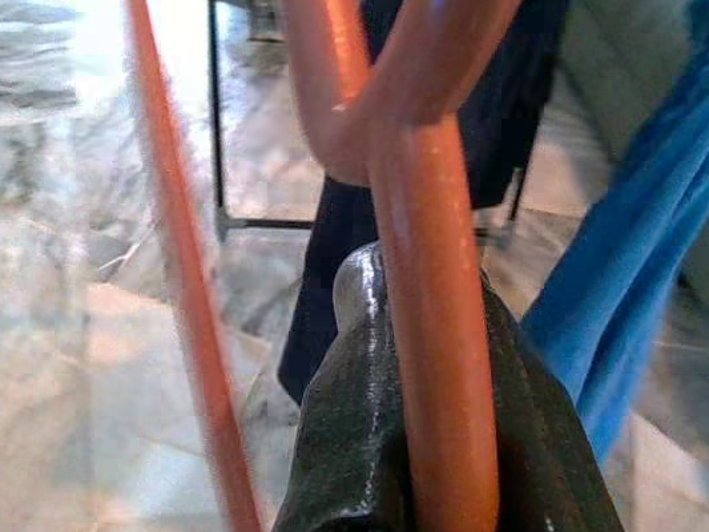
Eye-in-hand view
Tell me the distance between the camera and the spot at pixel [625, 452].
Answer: 0.849 m, roughly.
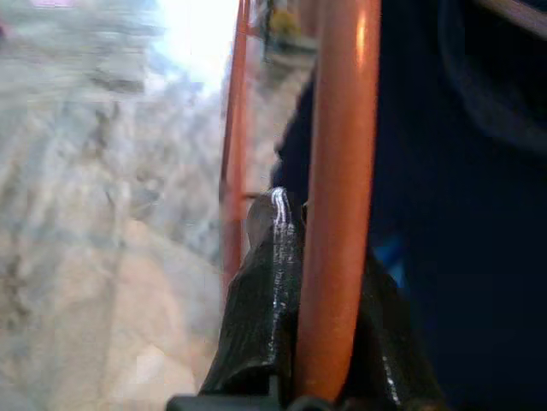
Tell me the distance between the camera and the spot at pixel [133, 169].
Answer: 0.954 m, roughly.
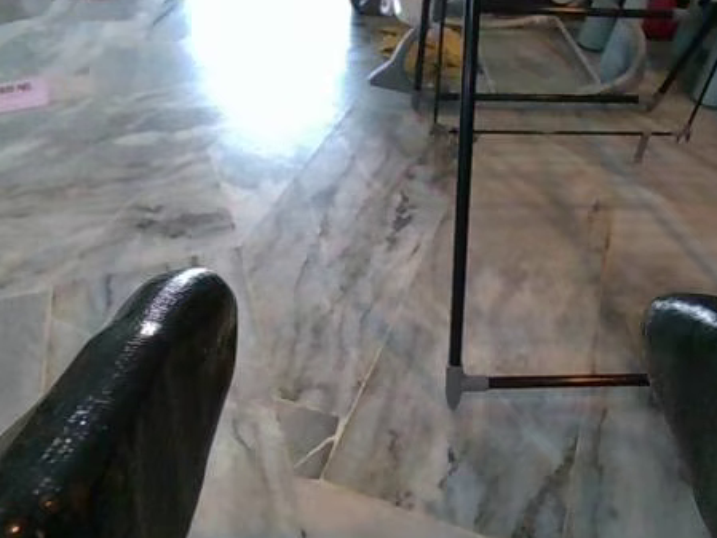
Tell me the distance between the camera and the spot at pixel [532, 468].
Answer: 0.817 m, roughly.
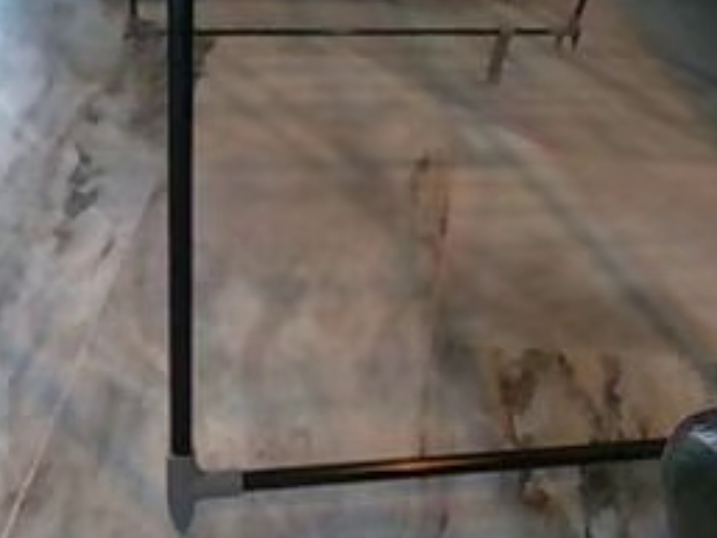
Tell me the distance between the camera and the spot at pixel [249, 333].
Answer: 1.008 m, roughly.
